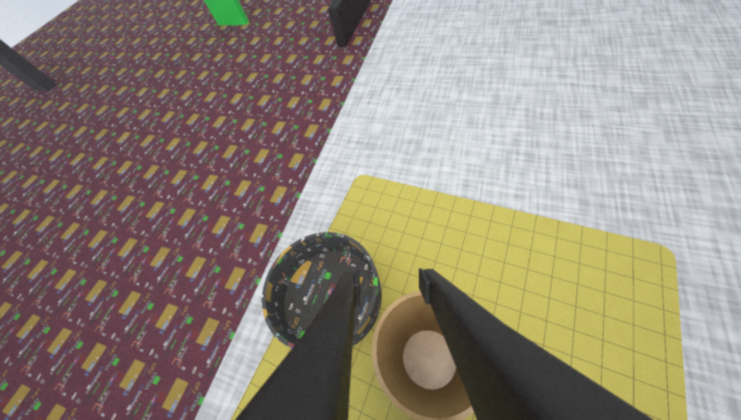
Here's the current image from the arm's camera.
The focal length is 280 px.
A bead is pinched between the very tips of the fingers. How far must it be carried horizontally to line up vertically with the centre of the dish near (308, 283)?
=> 8.3 centimetres
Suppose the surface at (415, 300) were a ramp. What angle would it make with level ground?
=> 82 deg
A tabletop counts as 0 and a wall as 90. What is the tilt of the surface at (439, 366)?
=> 0 deg
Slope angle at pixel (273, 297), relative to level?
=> 88 deg
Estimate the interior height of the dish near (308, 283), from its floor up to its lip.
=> 3.9 centimetres
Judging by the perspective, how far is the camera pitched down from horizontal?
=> 58 deg
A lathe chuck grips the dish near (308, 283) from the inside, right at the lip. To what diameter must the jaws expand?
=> 10.4 centimetres
